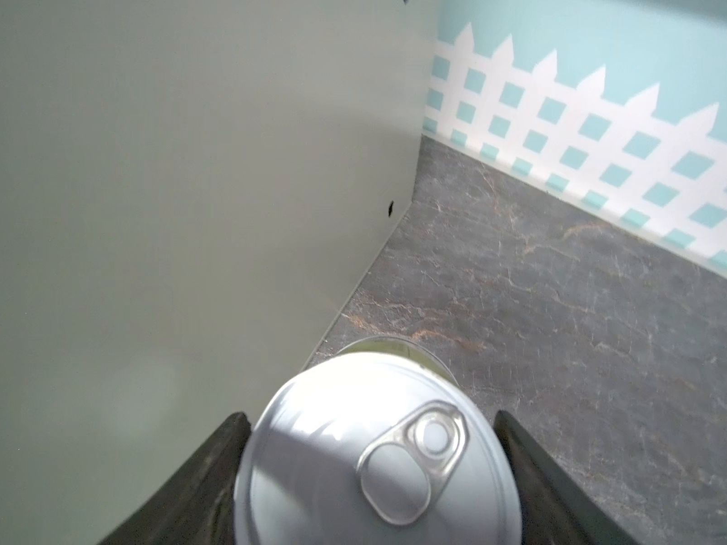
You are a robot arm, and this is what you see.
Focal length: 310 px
distance from camera to pixel (570, 321) (millimetres):
378
pixel (511, 25) depth estimate (millimetres):
384
pixel (377, 261) camera depth (millimetres):
424
lens-to-pixel (649, 184) distance (millimetres):
414
